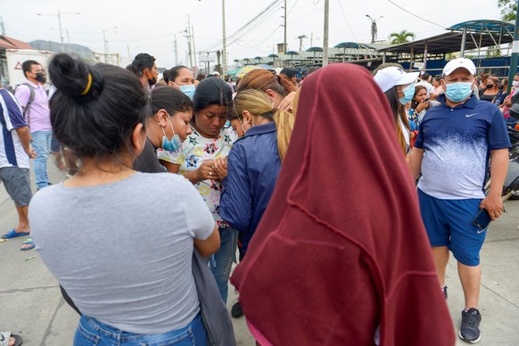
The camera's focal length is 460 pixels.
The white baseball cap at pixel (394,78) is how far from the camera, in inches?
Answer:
Roughly 90.4 in.
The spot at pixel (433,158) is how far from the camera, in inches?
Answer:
Roughly 90.7 in.
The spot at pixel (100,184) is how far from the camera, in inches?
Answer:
Roughly 48.5 in.
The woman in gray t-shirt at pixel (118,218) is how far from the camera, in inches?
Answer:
Roughly 47.6 in.
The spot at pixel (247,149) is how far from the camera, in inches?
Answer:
Roughly 68.3 in.
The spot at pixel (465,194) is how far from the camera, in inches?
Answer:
Roughly 87.6 in.
